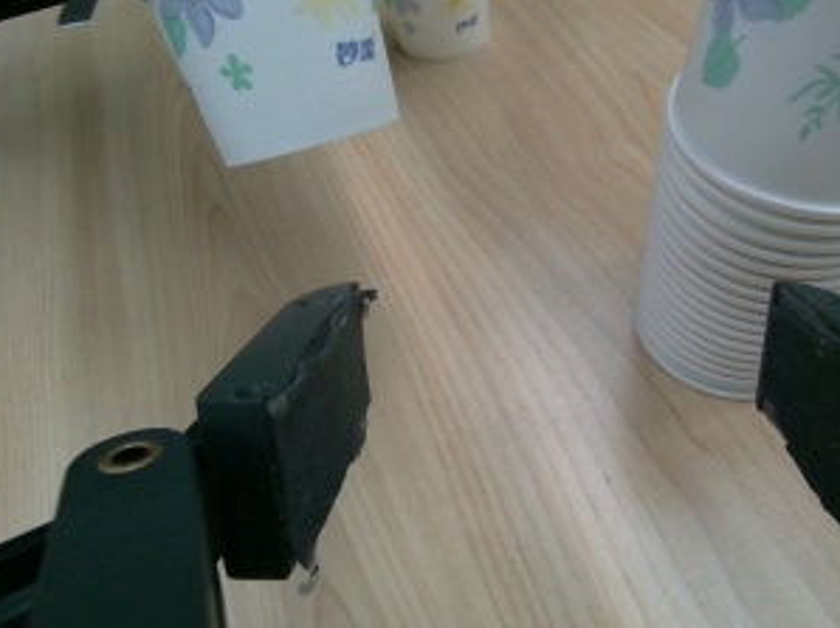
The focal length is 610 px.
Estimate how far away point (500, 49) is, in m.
0.349
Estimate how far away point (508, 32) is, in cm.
35.9
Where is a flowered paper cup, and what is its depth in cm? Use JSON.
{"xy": [269, 18], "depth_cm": 14.9}
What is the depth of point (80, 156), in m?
0.318
